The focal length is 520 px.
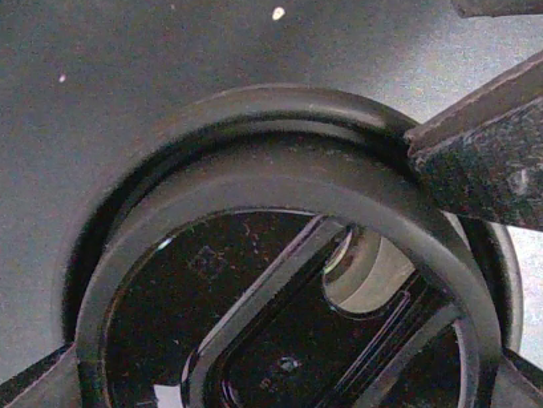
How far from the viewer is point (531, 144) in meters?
0.065

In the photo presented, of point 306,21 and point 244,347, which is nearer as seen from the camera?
point 244,347

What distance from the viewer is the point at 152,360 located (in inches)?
3.29

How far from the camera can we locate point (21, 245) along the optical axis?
0.647 feet

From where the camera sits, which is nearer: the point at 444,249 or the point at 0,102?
the point at 444,249

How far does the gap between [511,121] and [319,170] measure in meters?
0.026

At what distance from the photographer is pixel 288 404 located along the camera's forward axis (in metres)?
0.089

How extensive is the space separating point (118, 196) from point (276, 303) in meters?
0.032

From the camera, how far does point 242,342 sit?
0.085m

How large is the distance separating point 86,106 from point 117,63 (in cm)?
1.9

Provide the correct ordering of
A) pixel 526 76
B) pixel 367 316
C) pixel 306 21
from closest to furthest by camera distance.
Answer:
1. pixel 526 76
2. pixel 367 316
3. pixel 306 21

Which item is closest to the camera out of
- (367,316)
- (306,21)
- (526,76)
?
(526,76)

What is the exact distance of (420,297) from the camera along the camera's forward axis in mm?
80

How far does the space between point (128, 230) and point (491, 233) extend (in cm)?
6.1

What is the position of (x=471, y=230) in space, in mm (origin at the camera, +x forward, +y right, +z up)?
(92, 36, -5)

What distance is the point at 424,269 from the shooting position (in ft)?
0.251

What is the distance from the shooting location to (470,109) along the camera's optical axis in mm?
70

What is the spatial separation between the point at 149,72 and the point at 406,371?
0.140 meters

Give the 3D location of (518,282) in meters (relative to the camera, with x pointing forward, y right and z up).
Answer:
(0.093, 0.045, -0.014)

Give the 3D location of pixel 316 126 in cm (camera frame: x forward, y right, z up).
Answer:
(8.6, 0.7, 1.3)

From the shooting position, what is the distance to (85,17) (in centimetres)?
18.1

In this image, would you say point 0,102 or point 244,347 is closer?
point 244,347

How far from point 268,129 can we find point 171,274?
28 millimetres
